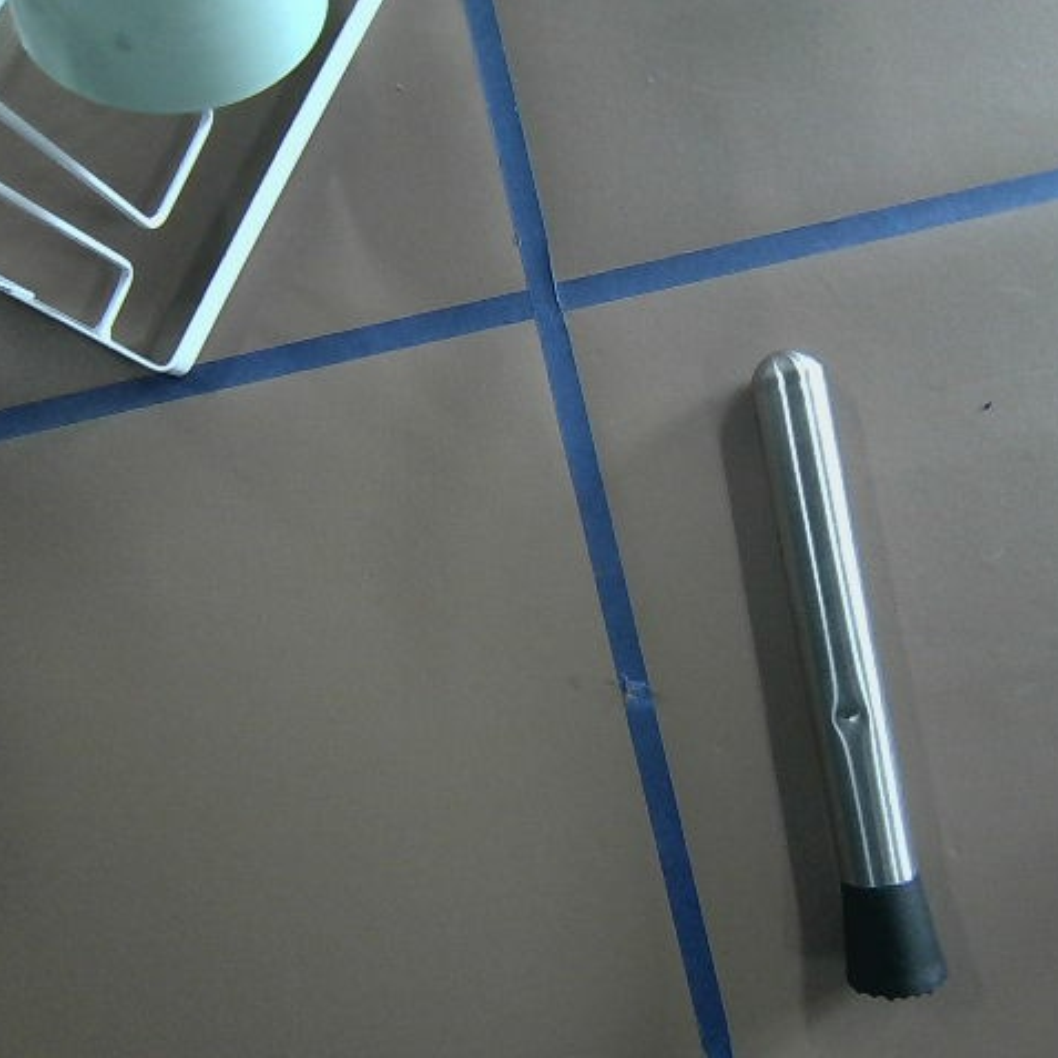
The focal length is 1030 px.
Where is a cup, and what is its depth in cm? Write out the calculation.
Pixel: (131, 49)
Edge pixels: (27, 53), (307, 53)
Size in the image = 307 - 27 = 280 px
Real size ≈ 6.5 cm
Distance from the camera = focal length * real size / size in the image = 1030 * 6.5 / 280 = 23.9 cm
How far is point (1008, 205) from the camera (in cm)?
34.5
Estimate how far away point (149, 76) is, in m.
0.24
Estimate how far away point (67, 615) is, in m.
0.34
